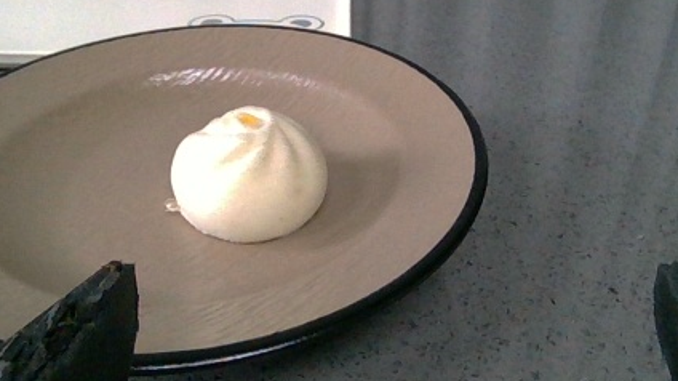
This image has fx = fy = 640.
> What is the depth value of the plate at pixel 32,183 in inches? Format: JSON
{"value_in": 10.7}
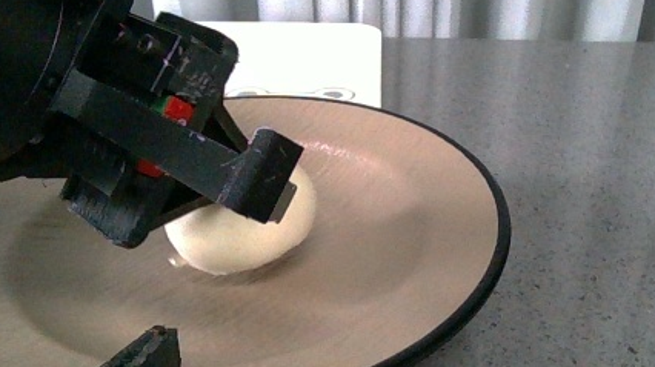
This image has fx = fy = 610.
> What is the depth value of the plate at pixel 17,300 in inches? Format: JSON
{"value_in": 8.7}
